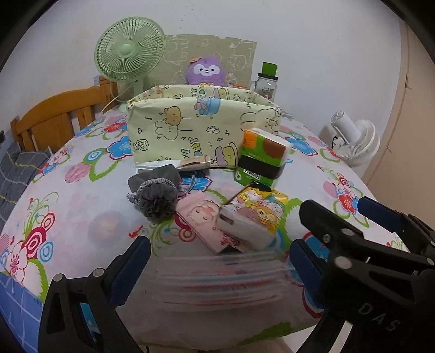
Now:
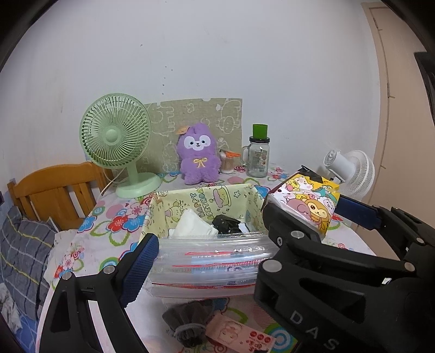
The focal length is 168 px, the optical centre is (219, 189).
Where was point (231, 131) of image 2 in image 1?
[241, 69]
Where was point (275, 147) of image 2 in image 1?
[284, 95]
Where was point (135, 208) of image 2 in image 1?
hidden
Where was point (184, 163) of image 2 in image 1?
hidden
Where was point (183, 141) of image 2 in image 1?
[192, 67]
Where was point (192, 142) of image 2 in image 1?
[201, 69]
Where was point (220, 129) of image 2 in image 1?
[230, 65]
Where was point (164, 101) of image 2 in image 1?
[180, 34]
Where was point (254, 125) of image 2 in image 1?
[264, 63]
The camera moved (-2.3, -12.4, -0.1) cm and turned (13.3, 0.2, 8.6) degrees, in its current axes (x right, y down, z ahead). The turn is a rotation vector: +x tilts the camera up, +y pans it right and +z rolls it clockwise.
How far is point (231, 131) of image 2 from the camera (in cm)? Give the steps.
Match in image 1: (241, 69)
Lens distortion: too large to triangulate
Depth by eye ≈ 64.6 cm
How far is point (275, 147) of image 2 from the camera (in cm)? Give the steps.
Match in image 1: (284, 95)
Lens distortion: too large to triangulate
Depth by eye ≈ 71.1 cm
